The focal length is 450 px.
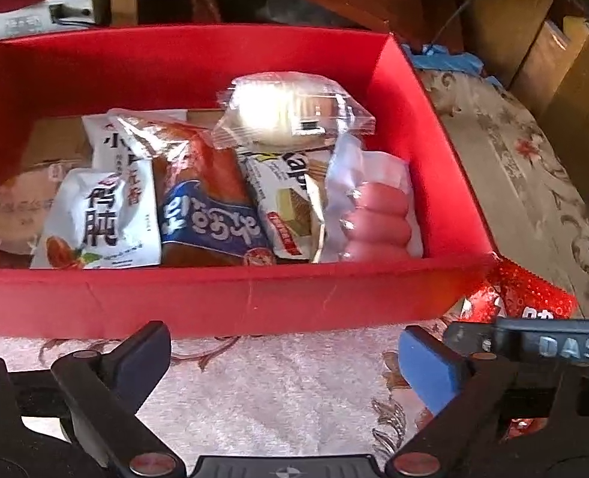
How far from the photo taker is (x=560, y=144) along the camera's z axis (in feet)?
1.422

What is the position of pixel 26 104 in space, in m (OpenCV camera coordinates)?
(-0.193, -0.096, 0.272)

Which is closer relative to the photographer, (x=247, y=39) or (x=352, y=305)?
(x=352, y=305)

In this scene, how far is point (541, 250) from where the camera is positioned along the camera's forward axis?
0.286 meters

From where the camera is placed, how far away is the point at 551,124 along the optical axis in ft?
1.345

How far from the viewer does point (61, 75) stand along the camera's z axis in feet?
0.871

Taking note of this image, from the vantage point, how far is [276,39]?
10.92 inches

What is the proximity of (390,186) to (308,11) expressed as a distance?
9.96 inches

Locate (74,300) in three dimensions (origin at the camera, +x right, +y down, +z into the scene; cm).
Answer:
(-9.2, 2.6, 17.1)

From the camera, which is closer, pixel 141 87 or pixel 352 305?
pixel 352 305

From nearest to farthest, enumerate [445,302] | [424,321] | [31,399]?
[31,399]
[445,302]
[424,321]

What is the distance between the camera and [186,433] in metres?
0.196

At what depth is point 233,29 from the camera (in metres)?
0.266

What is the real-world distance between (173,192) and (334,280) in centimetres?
9.2

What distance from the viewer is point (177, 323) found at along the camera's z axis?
0.659 feet

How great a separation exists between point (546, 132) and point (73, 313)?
0.465 metres

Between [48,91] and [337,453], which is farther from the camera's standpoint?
[48,91]

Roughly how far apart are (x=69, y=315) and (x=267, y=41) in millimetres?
209

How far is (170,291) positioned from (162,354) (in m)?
0.048

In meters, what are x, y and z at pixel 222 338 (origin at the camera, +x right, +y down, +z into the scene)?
(-0.037, 0.051, 0.225)

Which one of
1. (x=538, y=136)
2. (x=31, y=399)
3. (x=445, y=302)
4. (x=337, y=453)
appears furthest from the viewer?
(x=538, y=136)

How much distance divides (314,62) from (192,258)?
6.80 inches

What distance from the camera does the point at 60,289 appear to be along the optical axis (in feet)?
0.530
